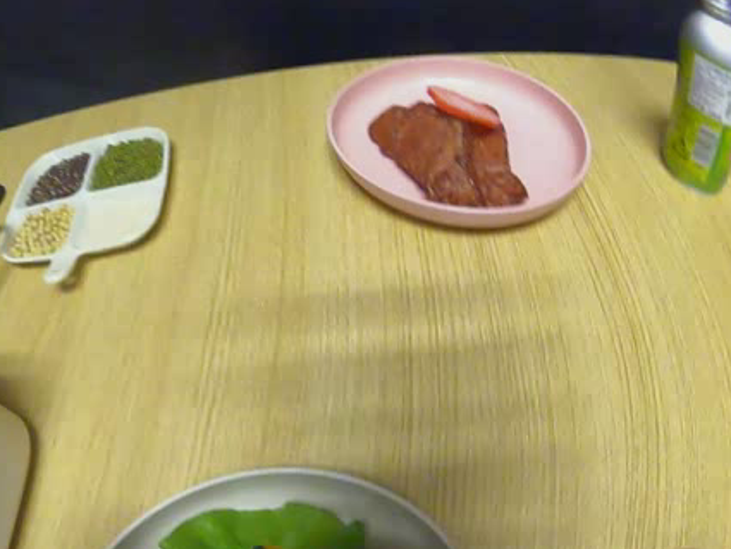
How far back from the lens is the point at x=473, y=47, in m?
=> The camera is 0.617 m from the point at x=473, y=47.
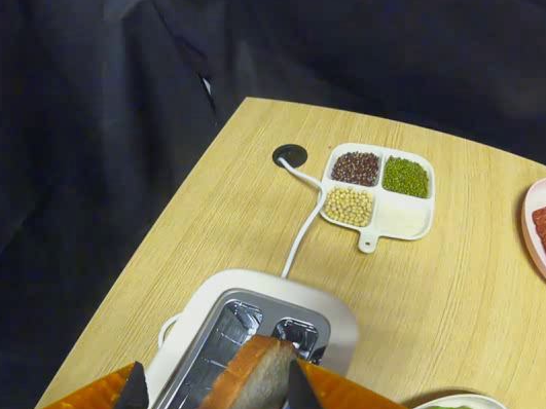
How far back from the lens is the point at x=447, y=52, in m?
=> The camera is 0.506 m from the point at x=447, y=52.
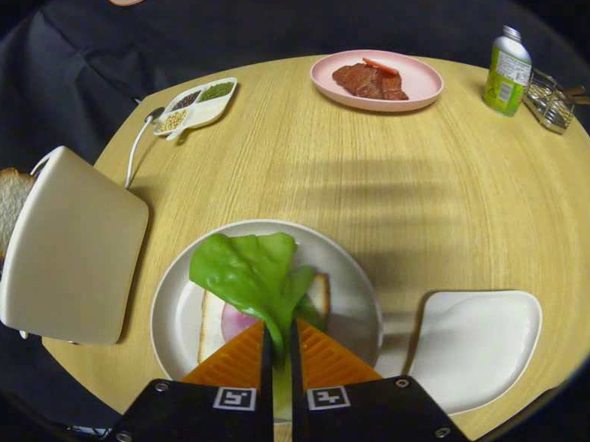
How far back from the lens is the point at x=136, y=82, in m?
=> The camera is 0.668 m from the point at x=136, y=82.
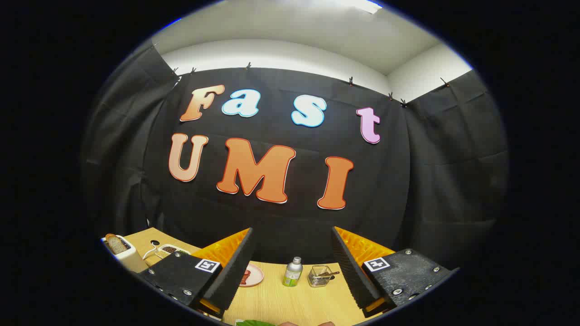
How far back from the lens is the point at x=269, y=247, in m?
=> The camera is 0.693 m from the point at x=269, y=247.
